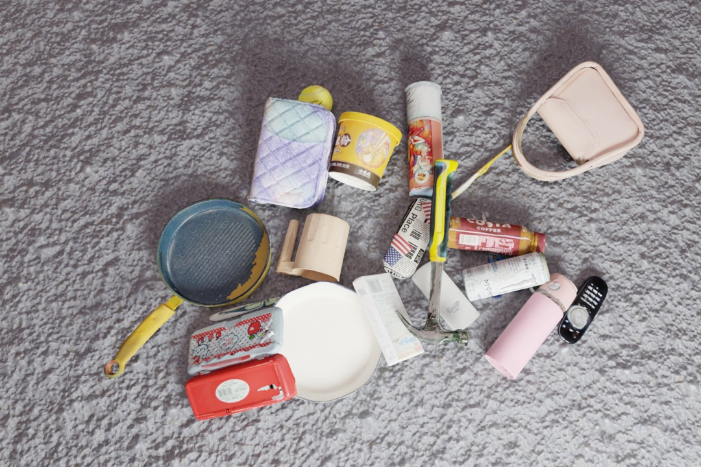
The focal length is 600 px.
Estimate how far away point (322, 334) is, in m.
0.999
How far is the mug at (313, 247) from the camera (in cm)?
106.3
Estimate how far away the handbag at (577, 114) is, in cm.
114.4
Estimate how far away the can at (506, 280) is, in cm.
105.0
